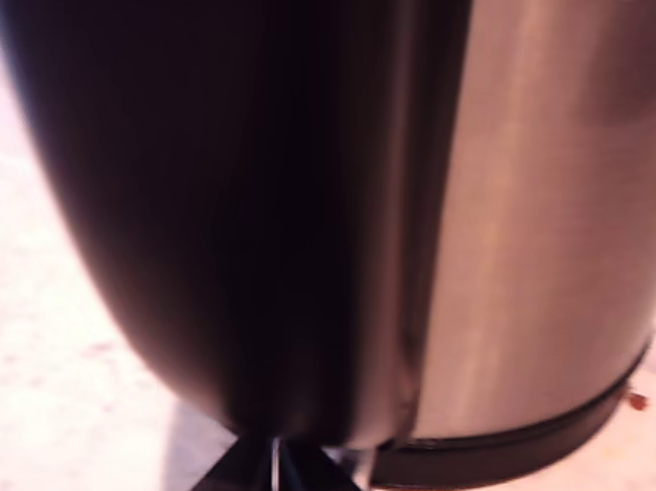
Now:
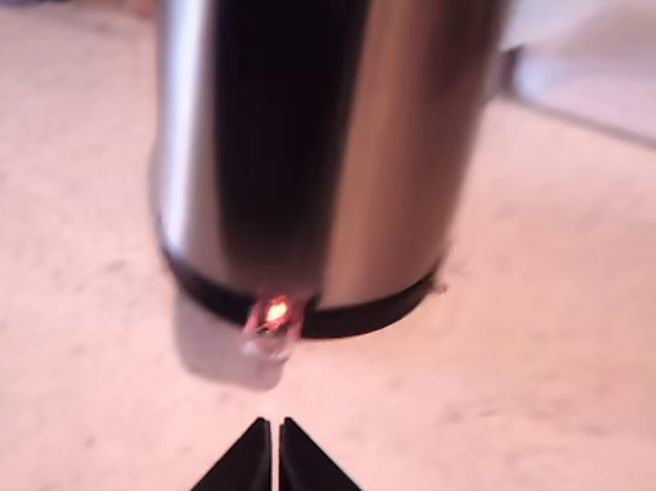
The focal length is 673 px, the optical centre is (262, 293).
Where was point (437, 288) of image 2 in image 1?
[632, 403]
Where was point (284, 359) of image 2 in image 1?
out of view
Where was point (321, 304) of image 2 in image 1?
[415, 435]
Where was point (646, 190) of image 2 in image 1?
out of view
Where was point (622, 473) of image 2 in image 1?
out of view
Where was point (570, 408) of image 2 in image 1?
out of view
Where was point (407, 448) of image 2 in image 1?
out of view
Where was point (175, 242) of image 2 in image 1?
hidden
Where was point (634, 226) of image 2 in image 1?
out of view
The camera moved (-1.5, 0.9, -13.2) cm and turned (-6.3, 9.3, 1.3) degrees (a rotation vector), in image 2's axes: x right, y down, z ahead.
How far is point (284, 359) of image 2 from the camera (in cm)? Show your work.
In image 1: out of view, so can't triangulate
Depth ≈ 31.1 cm
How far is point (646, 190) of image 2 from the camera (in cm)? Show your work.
In image 1: out of view, so can't triangulate
Depth ≈ 43.9 cm
